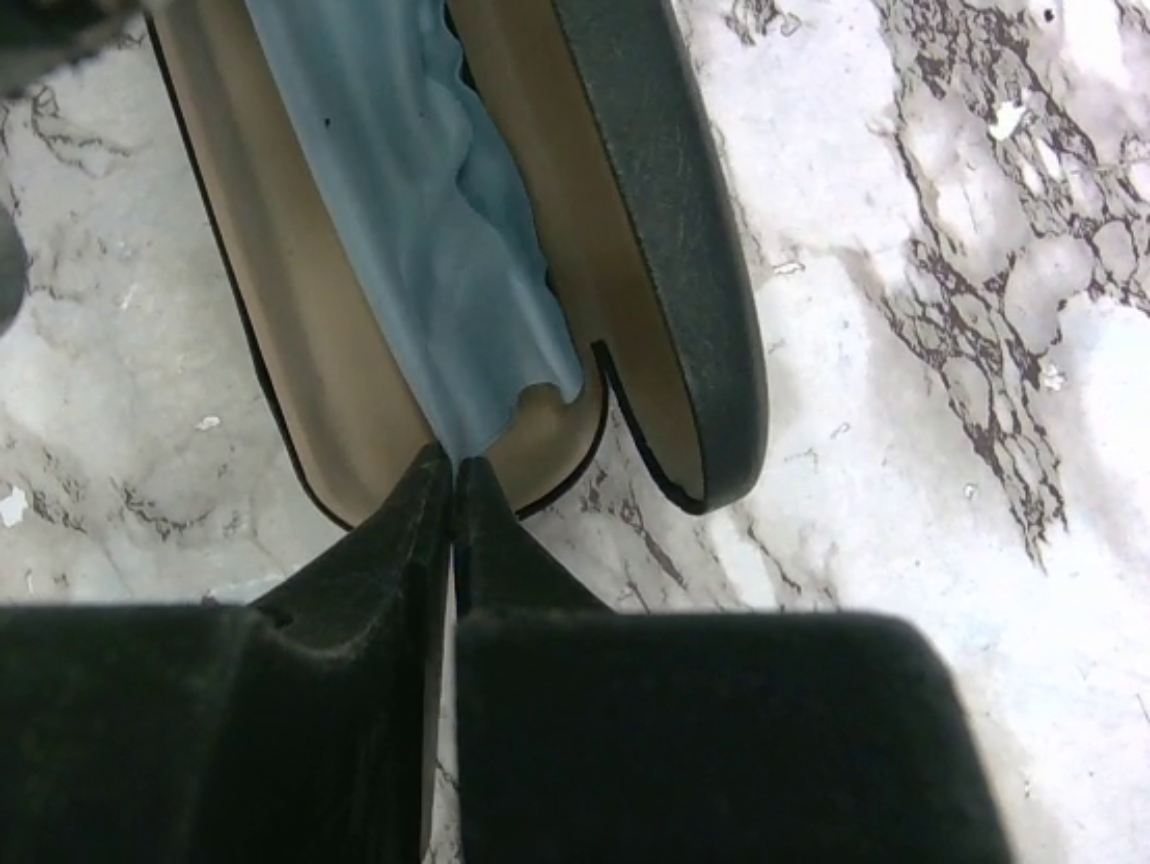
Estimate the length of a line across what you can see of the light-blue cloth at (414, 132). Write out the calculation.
True size ~ 3.7 cm
Endpoints: (314, 172), (482, 106)
Size in the image = sqrt((482 - 314)**2 + (172 - 106)**2) = 180 px
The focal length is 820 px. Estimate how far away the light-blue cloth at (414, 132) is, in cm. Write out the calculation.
Depth = focal length * true size / size in the image = 820 * 3.7 / 180 = 16.9 cm
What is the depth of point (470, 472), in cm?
13.2
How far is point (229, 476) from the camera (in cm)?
16.6
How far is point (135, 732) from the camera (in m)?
0.031
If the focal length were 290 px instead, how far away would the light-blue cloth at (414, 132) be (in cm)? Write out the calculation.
Depth = focal length * true size / size in the image = 290 * 3.7 / 180 = 6.0 cm
